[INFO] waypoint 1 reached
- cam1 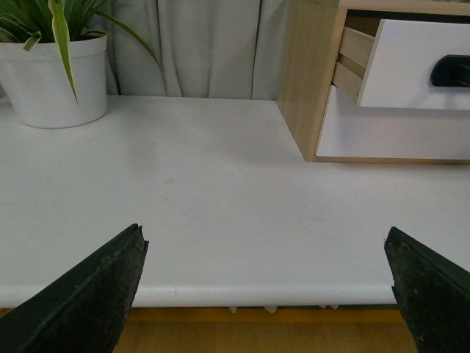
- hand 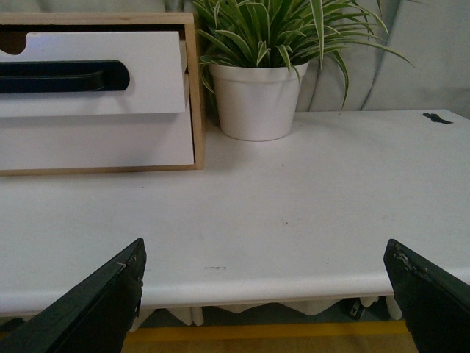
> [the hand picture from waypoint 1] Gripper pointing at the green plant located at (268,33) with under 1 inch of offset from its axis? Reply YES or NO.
NO
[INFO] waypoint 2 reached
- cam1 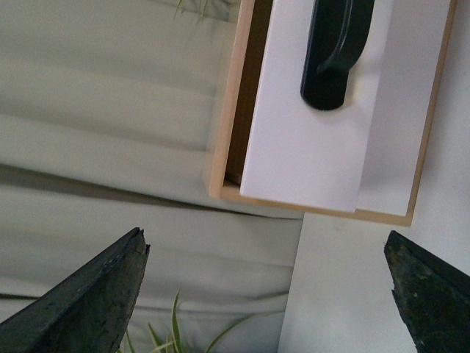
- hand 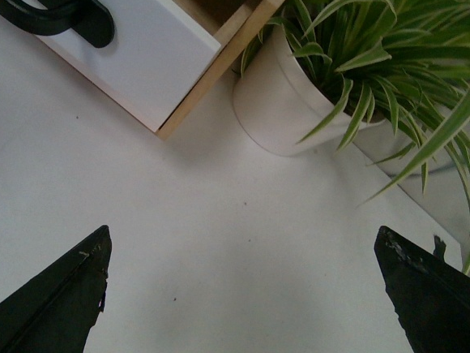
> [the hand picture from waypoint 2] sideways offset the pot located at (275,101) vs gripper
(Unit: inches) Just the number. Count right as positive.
2.7
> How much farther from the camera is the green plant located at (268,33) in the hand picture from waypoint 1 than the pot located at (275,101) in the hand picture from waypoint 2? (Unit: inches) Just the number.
2.8
